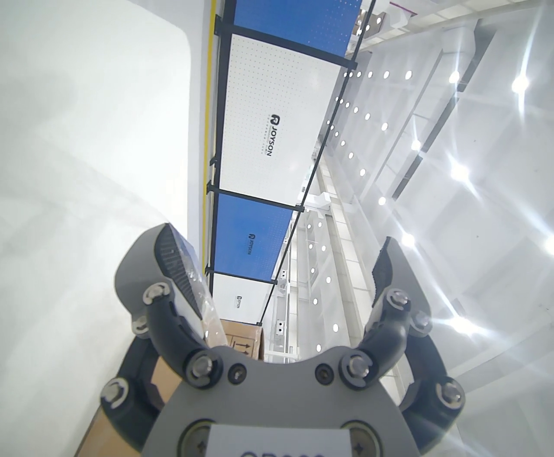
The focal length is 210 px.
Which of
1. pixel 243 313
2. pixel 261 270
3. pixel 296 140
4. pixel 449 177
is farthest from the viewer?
pixel 449 177

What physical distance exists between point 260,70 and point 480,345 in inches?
346.44

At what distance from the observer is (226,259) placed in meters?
3.191

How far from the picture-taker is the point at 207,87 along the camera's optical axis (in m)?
1.703

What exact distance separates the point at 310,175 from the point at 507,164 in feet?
24.783

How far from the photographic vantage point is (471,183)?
22.426 ft

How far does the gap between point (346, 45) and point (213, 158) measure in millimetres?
1652

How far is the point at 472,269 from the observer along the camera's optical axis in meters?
6.463

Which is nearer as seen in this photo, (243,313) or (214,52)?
(214,52)

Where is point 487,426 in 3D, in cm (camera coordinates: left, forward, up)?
(-558.1, 472.0, -544.1)

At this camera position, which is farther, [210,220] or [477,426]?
[477,426]

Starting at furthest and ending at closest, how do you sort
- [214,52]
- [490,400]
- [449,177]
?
[449,177] → [490,400] → [214,52]

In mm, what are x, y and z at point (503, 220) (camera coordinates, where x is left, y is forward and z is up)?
(-6687, 5812, 244)

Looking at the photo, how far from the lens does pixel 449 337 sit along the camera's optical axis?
6.572 m

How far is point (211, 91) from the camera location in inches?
70.47

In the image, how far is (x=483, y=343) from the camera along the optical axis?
566.2 cm

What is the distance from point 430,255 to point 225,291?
7.994m

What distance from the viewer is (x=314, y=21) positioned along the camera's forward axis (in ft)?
4.906

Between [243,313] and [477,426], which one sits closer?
[243,313]

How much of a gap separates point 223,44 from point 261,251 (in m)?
2.331

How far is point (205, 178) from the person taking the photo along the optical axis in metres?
2.274

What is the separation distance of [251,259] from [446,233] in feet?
25.849

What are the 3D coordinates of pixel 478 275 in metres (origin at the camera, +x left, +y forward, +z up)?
(-6.244, 6.245, -1.530)
